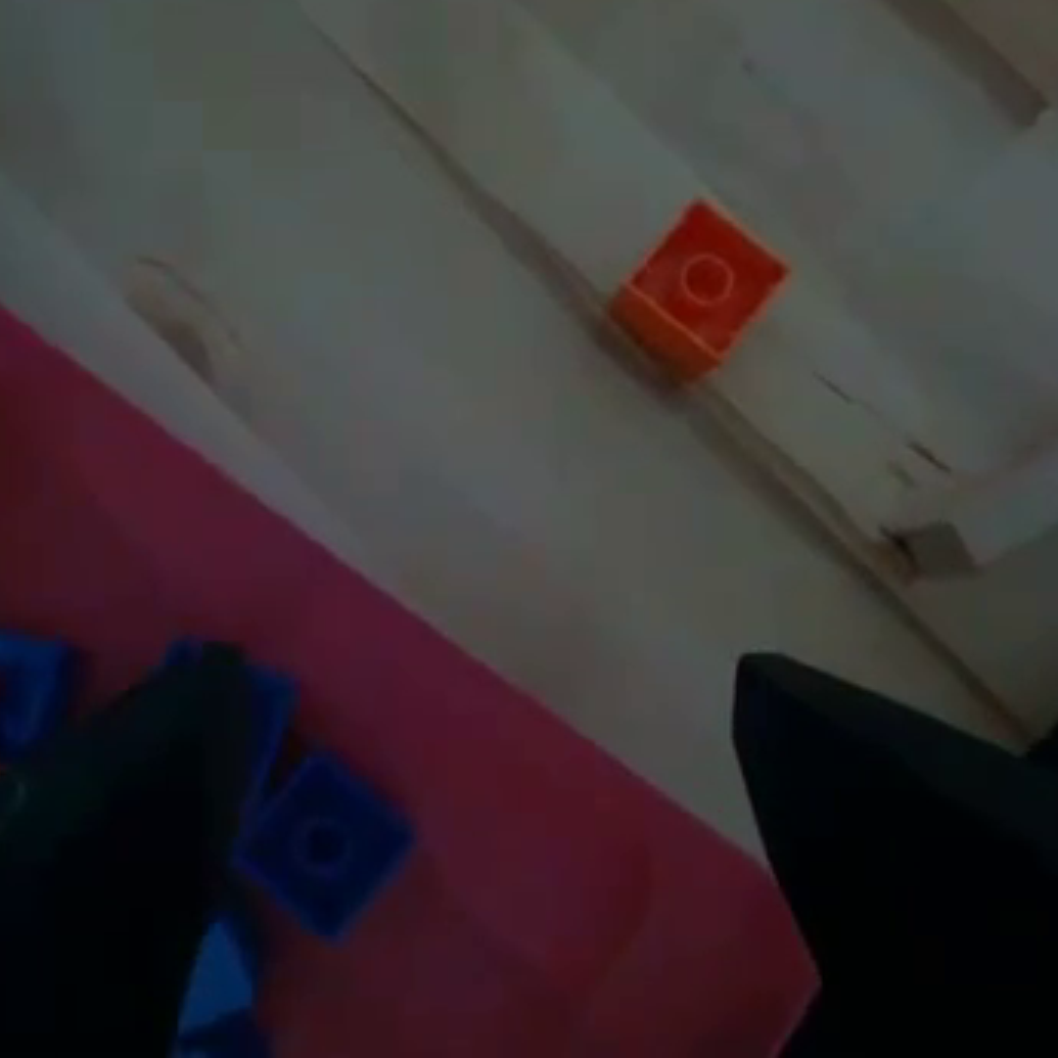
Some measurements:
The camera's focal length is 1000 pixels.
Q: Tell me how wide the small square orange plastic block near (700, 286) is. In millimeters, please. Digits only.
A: 38
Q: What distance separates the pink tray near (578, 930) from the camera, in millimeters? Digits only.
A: 254
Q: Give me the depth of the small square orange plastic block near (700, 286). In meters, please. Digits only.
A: 0.255
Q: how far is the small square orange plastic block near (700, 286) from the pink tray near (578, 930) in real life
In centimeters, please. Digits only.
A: 16.8
